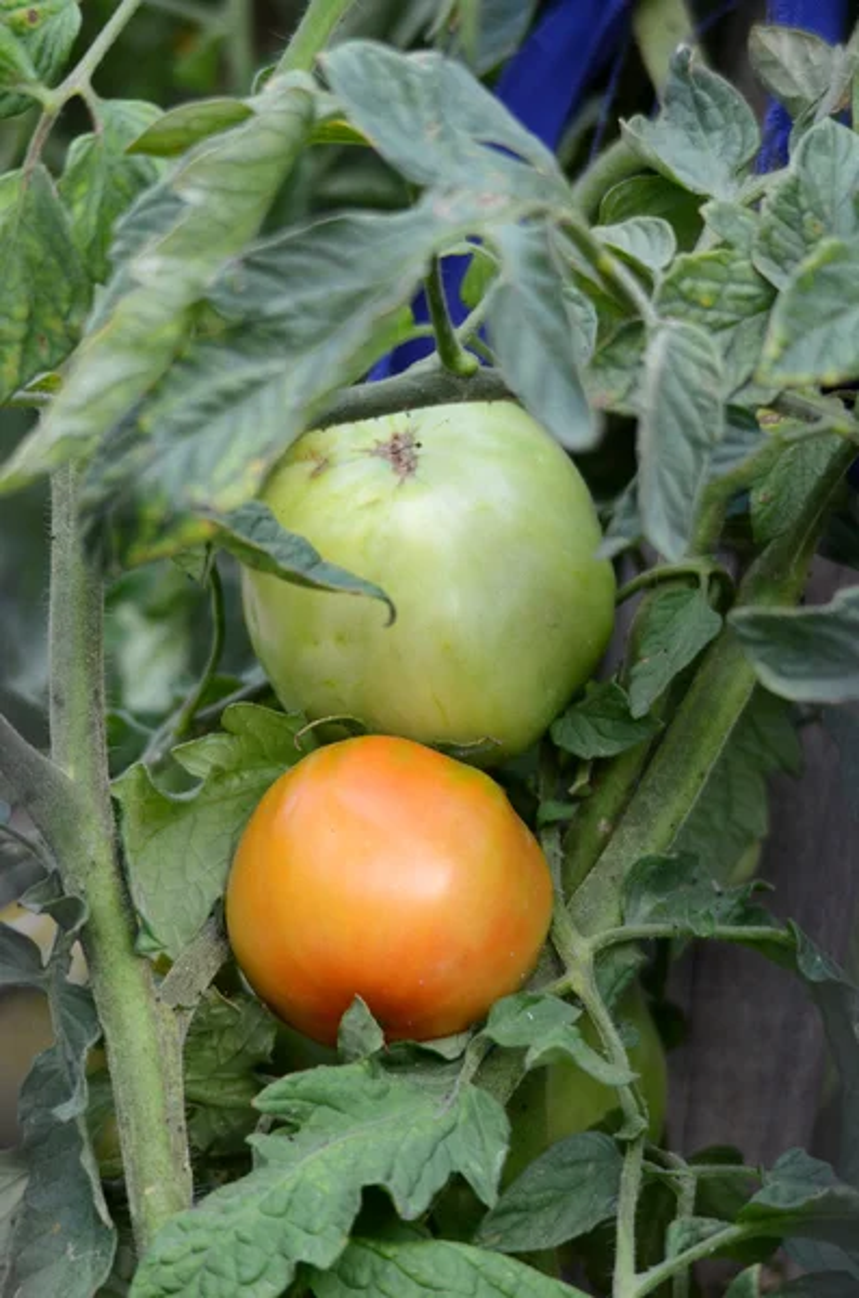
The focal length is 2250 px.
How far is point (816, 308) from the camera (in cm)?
39.9
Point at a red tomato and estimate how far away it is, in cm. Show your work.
Position in the image: (388, 892)
Edges: (228, 888), (548, 896)
Apparent size = sqrt((548 - 228)^2 + (896 - 888)^2) = 320 px
Physical size ≈ 6.6 cm
Depth = focal length * physical size / apparent size = 2250 * 6.6 / 320 = 46.4 cm
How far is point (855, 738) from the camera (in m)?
0.469
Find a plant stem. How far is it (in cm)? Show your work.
Position in the image: (109, 901)
Edges: (57, 472), (148, 1244)
Apparent size = sqrt((148 - 57)^2 + (1244 - 472)^2) = 777 px
Physical size ≈ 16.0 cm
Depth = focal length * physical size / apparent size = 2250 * 16.0 / 777 = 46.3 cm
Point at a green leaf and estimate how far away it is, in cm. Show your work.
Position in the image: (200, 818)
Edges: (143, 920), (265, 708)
Apparent size = sqrt((265 - 143)^2 + (920 - 708)^2) = 245 px
Physical size ≈ 5.4 cm
Depth = focal length * physical size / apparent size = 2250 * 5.4 / 245 = 49.6 cm
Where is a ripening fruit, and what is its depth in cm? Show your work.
Position in the image: (440, 574)
Edges: (262, 496), (604, 647)
Apparent size = sqrt((604 - 262)^2 + (647 - 496)^2) = 374 px
Physical size ≈ 8.2 cm
Depth = focal length * physical size / apparent size = 2250 * 8.2 / 374 = 49.3 cm
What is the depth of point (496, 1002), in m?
0.465
